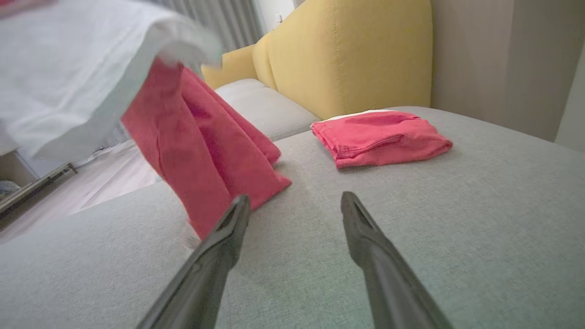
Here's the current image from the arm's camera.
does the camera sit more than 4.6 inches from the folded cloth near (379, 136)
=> yes
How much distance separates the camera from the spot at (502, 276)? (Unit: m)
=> 0.157 meters
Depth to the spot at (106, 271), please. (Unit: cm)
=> 25.6 centimeters
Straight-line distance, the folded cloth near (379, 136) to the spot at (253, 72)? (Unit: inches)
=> 103.3 inches
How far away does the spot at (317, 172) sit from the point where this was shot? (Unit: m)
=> 0.316 meters
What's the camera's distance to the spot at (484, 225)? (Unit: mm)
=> 193 millimeters
